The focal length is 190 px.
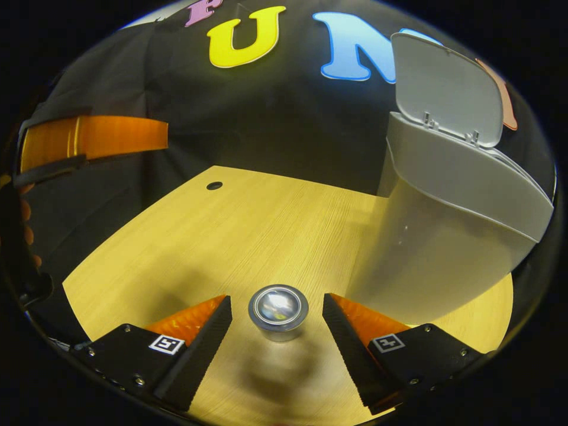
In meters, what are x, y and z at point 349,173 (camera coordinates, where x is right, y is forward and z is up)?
(0.185, 0.503, 0.127)

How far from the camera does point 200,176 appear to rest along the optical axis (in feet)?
2.135

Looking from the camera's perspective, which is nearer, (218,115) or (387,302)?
(387,302)

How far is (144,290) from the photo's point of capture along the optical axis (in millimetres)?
268

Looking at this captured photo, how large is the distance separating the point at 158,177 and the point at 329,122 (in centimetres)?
74.9

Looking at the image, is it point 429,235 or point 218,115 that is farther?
point 218,115

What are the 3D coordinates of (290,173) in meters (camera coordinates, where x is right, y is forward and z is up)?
(0.020, 0.590, 0.142)

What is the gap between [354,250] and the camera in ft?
1.167

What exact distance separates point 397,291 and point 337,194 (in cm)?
37.6

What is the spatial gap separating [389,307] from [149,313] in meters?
0.396

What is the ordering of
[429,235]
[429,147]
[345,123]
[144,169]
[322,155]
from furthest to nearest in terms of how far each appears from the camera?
1. [144,169]
2. [322,155]
3. [345,123]
4. [429,235]
5. [429,147]

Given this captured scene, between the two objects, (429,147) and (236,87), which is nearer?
(429,147)

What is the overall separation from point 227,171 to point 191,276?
479 mm

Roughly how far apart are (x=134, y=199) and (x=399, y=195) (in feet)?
3.724

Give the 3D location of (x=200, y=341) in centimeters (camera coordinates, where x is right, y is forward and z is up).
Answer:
(-4.2, 6.8, -7.4)

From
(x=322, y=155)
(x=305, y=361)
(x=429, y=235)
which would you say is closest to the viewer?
(x=429, y=235)

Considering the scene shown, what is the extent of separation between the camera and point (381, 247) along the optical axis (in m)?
0.172

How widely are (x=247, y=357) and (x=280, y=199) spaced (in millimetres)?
419

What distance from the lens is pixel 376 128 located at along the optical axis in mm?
378

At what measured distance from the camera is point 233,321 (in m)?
0.241

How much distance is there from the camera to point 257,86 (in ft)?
1.337

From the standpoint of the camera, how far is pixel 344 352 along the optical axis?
78 millimetres

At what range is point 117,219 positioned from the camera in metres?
0.906
